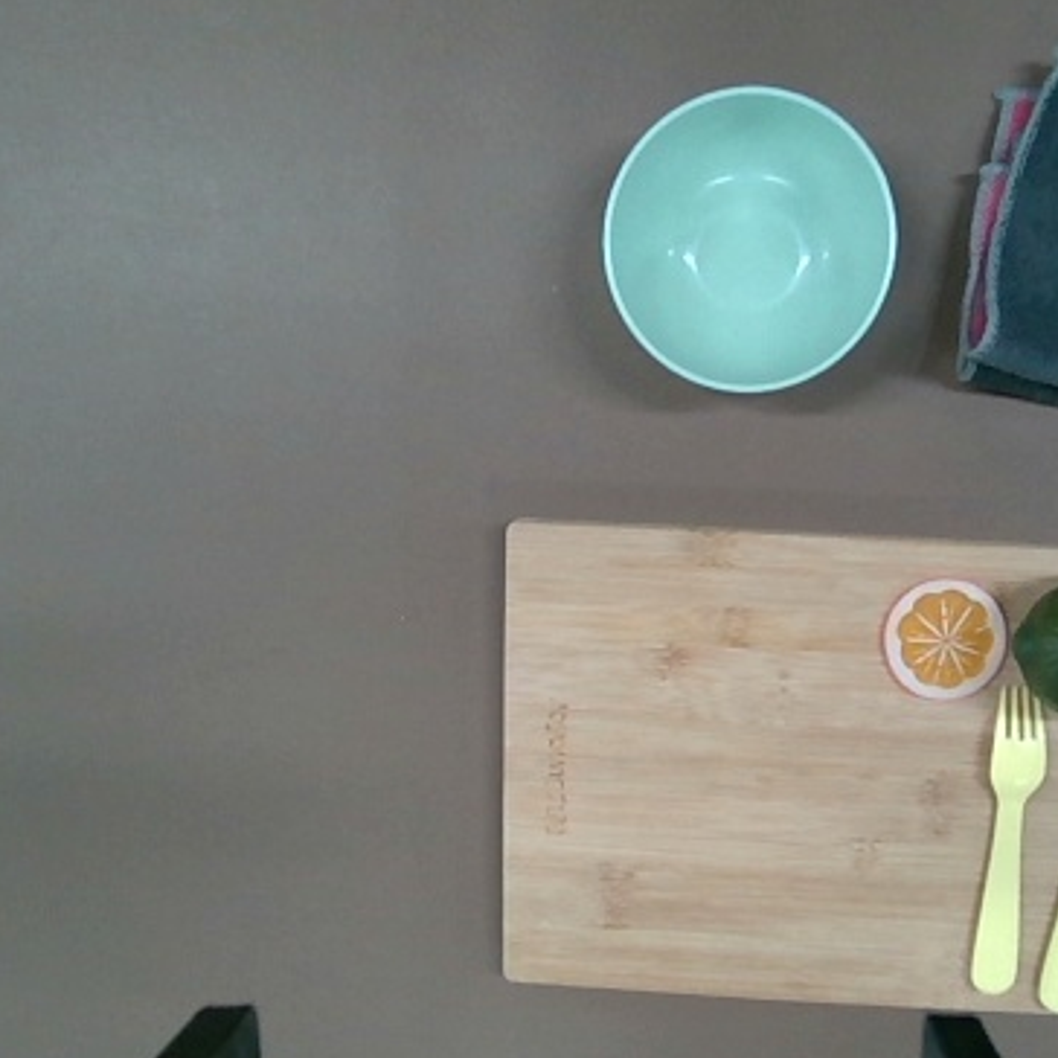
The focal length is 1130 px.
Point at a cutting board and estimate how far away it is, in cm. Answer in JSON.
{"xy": [728, 757], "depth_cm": 54.7}
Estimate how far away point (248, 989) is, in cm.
60.1
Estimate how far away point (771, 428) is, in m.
0.53
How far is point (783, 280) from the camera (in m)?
0.50
